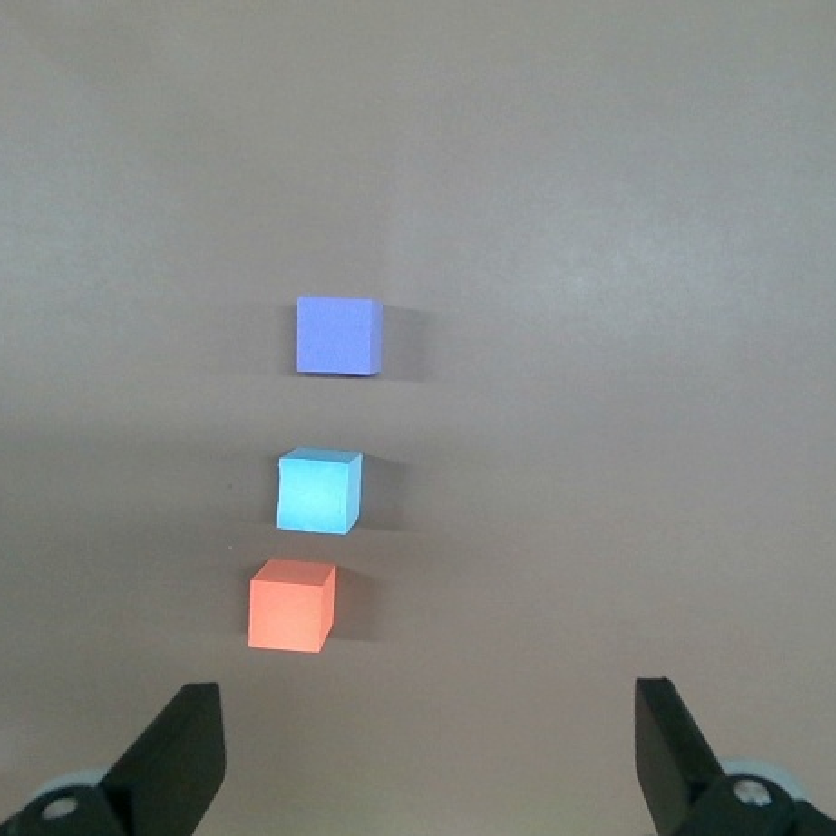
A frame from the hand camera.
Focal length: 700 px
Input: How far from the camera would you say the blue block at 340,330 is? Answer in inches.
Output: ~22.1in
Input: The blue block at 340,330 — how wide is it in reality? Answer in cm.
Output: ~6.6cm
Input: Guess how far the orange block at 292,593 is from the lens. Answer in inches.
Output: ~23.4in
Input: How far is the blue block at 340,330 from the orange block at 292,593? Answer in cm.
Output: ~22.5cm
